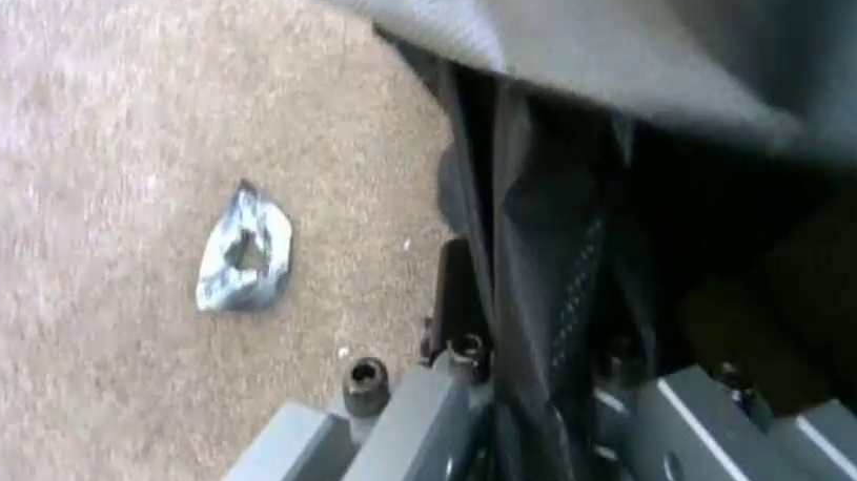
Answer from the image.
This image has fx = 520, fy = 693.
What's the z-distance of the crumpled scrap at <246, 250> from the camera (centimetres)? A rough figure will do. Depth: 31 centimetres.
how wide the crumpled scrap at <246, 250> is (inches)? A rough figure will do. About 2 inches across.
